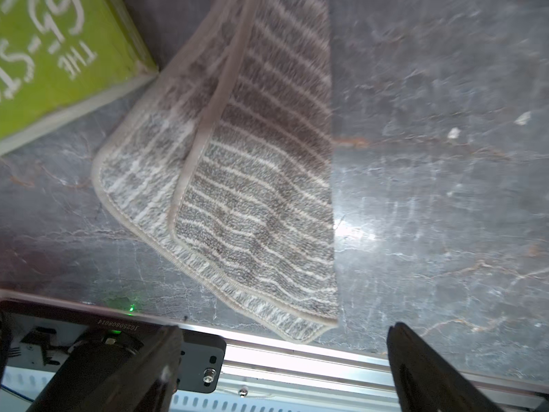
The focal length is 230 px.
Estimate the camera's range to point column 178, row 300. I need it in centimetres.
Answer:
21.2 cm
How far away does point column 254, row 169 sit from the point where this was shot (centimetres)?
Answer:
16.6 cm
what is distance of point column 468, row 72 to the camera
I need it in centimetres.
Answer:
14.1 cm
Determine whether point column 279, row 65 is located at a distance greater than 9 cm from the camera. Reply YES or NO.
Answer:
YES
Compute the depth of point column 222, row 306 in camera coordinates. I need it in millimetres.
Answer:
216 mm
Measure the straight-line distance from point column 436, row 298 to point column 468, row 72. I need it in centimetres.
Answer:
18.1 cm
